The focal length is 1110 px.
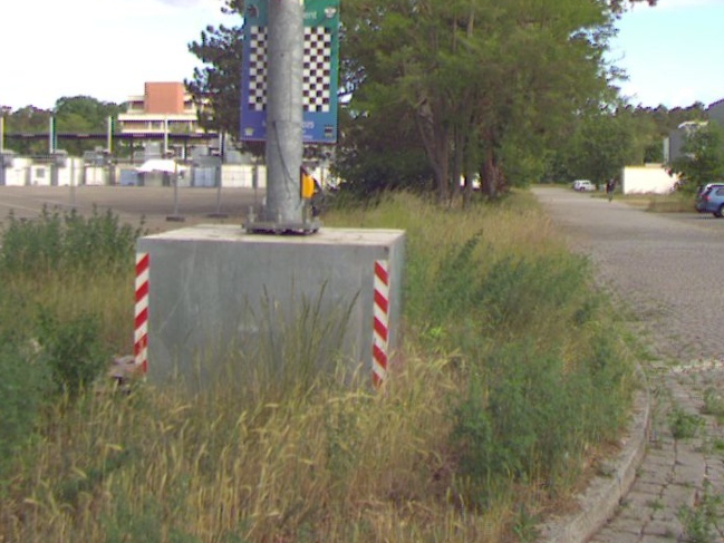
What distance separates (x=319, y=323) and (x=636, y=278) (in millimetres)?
12905

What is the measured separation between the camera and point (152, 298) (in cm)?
609

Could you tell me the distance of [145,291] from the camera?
19.9ft

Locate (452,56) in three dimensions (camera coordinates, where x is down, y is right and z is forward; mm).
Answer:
(-6285, 2721, 33263)

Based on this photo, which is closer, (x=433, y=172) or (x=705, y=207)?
(x=433, y=172)

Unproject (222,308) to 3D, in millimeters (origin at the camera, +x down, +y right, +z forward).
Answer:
(186, -760, 6015)

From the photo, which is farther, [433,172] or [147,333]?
[433,172]

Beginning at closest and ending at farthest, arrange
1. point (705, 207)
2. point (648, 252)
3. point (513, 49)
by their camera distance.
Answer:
1. point (648, 252)
2. point (513, 49)
3. point (705, 207)

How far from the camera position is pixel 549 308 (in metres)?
7.98

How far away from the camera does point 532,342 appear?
694cm

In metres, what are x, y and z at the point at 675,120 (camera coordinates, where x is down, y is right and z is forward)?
(-8.12, 17.39, 62.03)

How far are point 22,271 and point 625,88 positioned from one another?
27.6m

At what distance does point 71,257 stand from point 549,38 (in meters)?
24.2

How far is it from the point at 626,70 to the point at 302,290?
30625mm

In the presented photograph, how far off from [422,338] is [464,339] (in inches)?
20.7

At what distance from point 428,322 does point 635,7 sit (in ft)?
143

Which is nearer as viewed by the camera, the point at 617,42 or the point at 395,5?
the point at 395,5

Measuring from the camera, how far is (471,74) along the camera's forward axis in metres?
34.4

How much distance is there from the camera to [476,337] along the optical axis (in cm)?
651

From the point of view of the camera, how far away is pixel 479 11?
34.3 metres

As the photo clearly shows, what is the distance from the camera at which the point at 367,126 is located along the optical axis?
38.0 metres

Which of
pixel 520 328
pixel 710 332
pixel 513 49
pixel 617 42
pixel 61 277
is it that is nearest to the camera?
pixel 520 328

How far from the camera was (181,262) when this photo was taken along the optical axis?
19.8 feet
